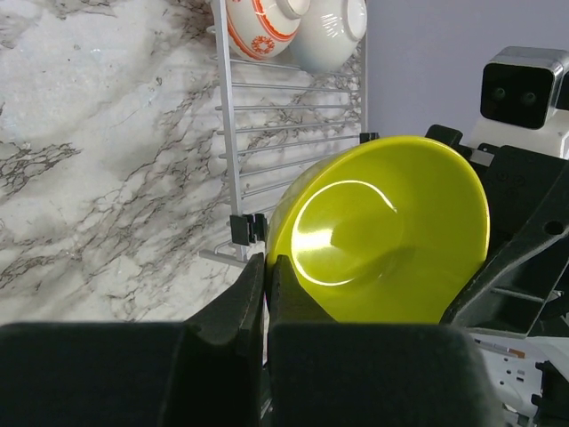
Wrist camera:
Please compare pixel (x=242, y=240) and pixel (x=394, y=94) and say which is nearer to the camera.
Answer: pixel (x=242, y=240)
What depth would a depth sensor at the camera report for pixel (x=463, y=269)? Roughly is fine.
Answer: 18 cm
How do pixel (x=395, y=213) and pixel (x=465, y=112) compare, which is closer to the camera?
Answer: pixel (x=395, y=213)
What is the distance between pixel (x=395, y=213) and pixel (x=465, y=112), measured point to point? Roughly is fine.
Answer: 56 cm
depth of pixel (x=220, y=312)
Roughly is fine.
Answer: 8 cm
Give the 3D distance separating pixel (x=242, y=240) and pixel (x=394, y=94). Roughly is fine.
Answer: 51 cm
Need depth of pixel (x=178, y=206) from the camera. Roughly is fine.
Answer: 37 cm
